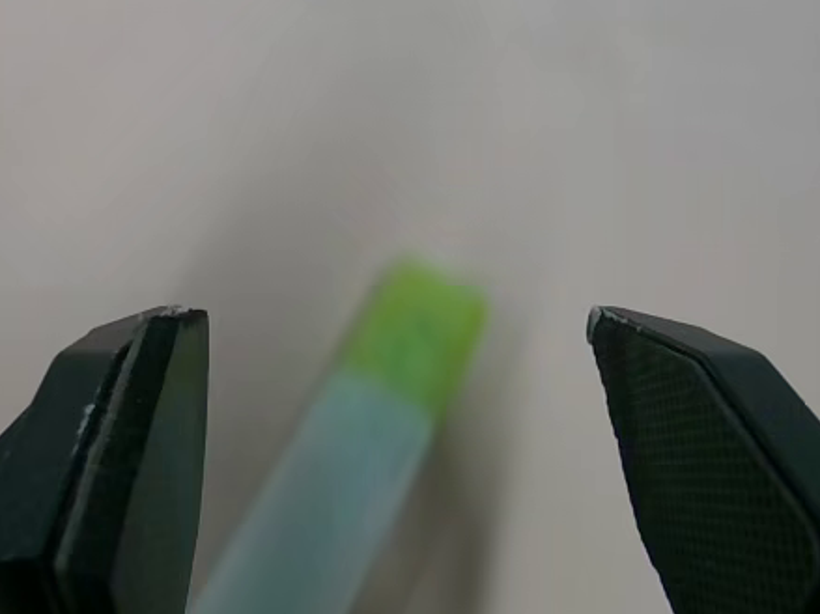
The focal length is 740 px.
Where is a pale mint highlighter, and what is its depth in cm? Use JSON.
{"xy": [421, 310], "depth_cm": 16.9}
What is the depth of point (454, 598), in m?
0.136
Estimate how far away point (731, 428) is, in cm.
6.8
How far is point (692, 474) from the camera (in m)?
0.075
